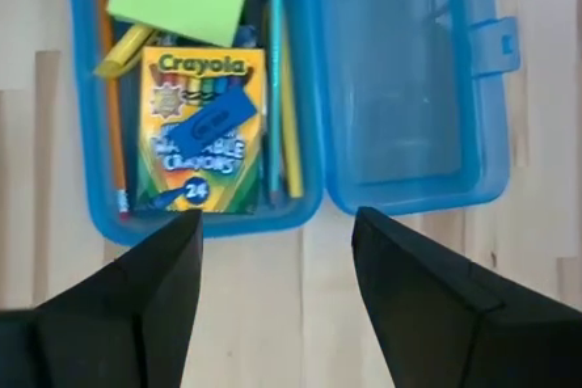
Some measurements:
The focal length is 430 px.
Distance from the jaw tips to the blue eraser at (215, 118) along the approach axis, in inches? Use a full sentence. The axial distance from the jaws to the blue eraser at (215, 118) is 5.6in.
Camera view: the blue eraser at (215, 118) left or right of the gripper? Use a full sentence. To reach the blue eraser at (215, 118), the hand has to go left.
